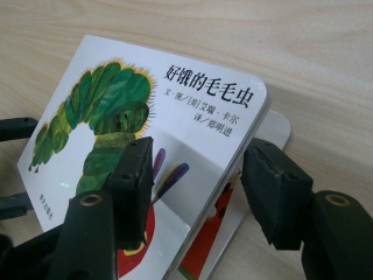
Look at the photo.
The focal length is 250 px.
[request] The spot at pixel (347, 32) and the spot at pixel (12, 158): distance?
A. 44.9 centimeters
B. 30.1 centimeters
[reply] B
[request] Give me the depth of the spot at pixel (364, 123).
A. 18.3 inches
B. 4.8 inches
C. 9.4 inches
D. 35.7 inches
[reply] B
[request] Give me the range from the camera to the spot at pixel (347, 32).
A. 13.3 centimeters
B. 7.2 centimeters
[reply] A
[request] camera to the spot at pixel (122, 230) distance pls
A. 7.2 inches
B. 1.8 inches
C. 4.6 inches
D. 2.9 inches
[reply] D
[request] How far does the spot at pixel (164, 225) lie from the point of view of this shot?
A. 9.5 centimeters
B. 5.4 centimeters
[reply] A
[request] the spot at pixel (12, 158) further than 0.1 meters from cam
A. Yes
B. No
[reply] A
